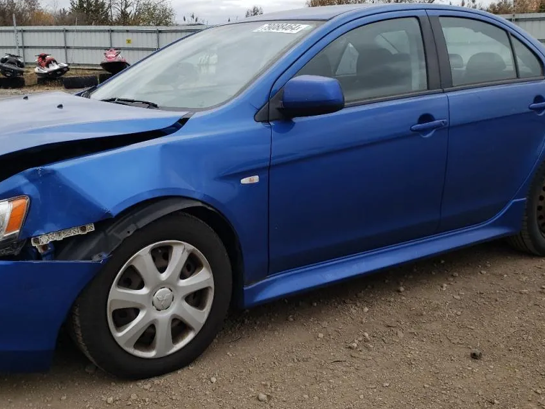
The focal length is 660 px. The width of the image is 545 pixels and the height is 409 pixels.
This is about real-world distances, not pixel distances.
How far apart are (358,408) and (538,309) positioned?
1.51 metres

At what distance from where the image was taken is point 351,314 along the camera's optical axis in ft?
11.6

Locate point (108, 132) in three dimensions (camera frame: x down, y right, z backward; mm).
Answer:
(-301, -682, -2722)

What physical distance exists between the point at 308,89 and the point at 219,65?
0.72m

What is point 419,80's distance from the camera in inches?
144

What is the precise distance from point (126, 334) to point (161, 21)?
3774 cm

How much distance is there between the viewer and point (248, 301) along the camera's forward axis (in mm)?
3101

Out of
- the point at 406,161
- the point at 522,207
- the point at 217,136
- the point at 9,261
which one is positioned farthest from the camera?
the point at 522,207

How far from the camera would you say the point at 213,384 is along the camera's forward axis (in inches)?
111

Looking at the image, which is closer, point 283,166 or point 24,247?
point 24,247

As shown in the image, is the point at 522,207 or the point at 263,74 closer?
the point at 263,74

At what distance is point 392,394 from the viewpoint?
278 centimetres

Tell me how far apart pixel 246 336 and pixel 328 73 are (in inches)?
54.1

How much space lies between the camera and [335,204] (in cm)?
326

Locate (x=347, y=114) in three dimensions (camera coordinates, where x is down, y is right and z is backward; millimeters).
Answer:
(-447, 369, -3286)

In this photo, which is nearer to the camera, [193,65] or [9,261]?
[9,261]

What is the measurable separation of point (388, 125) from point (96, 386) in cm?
188

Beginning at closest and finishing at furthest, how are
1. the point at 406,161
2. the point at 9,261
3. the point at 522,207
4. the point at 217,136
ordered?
the point at 9,261, the point at 217,136, the point at 406,161, the point at 522,207

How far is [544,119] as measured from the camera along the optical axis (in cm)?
418

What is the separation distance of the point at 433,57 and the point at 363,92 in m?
0.58

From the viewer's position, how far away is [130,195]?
2.60 metres

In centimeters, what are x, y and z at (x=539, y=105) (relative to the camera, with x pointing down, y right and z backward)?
(-61, 164, -414)

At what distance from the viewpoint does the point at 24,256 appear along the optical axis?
2.45 metres
